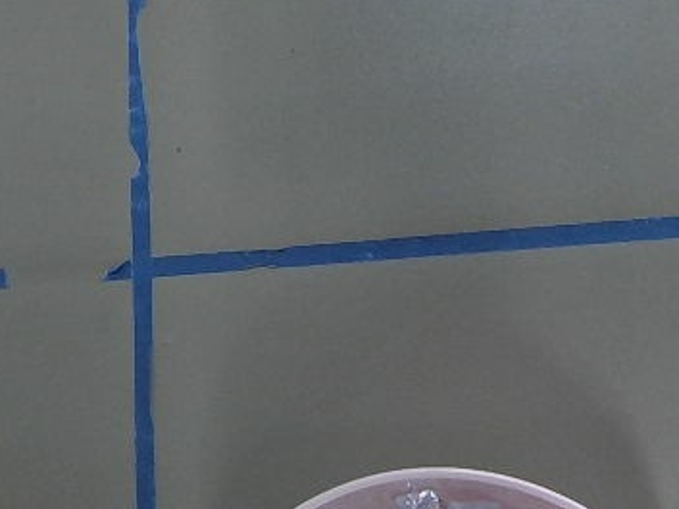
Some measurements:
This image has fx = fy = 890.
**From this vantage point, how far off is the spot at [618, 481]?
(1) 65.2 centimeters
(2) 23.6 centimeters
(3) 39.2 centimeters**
3

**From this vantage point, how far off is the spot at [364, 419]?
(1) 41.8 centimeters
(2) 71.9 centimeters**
1

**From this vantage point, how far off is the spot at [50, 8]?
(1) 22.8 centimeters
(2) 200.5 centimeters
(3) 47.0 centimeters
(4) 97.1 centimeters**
3

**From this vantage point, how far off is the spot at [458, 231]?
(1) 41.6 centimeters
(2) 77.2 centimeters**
1

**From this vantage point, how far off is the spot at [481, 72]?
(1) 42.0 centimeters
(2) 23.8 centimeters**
1

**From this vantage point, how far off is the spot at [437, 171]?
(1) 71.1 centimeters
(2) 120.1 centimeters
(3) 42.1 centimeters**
3

